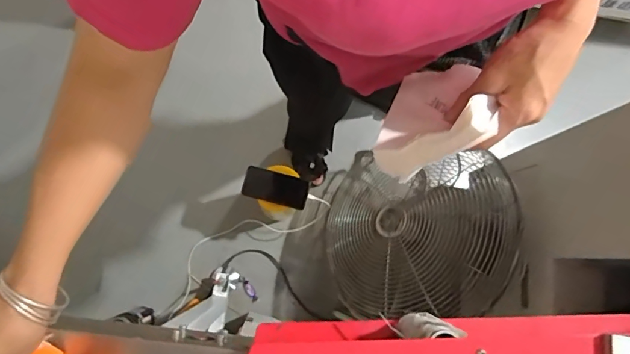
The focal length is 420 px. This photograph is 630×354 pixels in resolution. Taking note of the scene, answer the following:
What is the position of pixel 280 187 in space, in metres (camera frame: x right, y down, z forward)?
(-0.087, 0.026, 1.034)

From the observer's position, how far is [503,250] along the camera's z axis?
0.88m

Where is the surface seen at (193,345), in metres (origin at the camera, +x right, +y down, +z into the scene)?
(-0.161, 0.223, 0.547)

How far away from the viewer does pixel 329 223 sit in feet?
3.85

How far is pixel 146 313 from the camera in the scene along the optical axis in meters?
1.17

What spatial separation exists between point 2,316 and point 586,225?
85.2 centimetres

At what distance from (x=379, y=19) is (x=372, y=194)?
103.5cm

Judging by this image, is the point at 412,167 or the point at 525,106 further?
the point at 412,167

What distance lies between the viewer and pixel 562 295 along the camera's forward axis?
828 mm

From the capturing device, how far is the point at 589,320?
0.54 m

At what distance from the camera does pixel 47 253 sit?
34.9cm

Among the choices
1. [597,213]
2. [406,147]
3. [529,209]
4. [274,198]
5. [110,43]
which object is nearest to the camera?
[110,43]

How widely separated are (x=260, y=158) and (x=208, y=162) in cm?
16.8

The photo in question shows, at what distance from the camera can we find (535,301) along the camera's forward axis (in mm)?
887

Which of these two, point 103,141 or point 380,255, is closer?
point 103,141

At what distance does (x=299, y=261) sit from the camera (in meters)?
1.29

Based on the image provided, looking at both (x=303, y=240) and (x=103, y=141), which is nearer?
(x=103, y=141)

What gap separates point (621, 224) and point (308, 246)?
794 millimetres

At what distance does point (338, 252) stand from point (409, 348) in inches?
24.84

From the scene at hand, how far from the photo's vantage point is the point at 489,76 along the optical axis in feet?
1.22

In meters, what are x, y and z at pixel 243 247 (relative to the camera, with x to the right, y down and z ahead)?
(-0.224, 0.217, 1.279)

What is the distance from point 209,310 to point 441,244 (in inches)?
24.92

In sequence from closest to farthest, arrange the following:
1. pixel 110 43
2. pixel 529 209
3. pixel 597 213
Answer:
pixel 110 43, pixel 597 213, pixel 529 209
